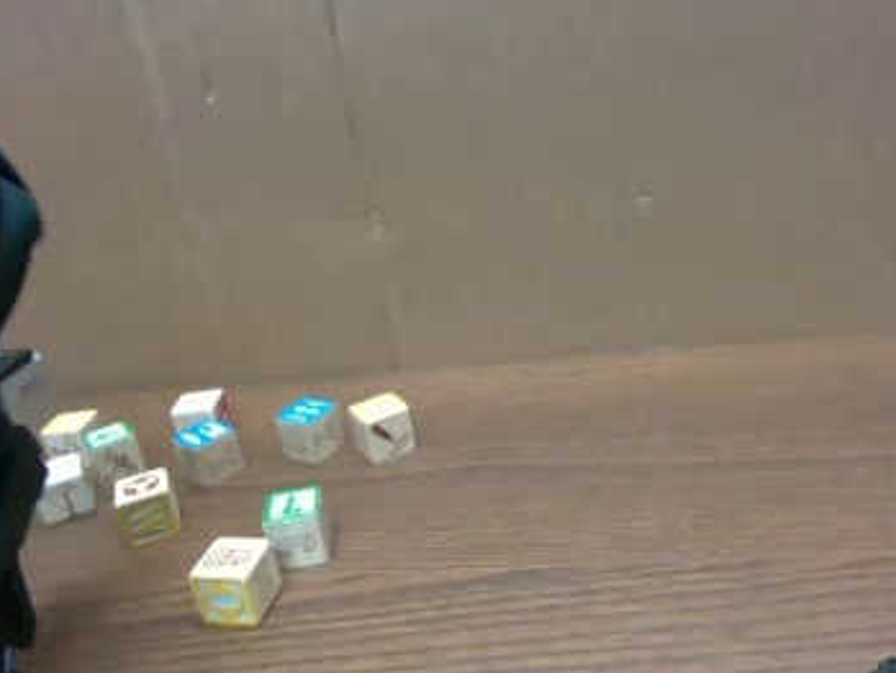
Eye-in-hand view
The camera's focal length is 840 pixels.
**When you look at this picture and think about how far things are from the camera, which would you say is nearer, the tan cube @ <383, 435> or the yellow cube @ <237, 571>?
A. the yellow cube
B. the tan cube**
A

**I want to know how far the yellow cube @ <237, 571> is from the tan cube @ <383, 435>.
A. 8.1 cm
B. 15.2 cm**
B

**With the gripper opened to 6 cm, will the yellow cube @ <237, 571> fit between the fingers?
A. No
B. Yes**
B

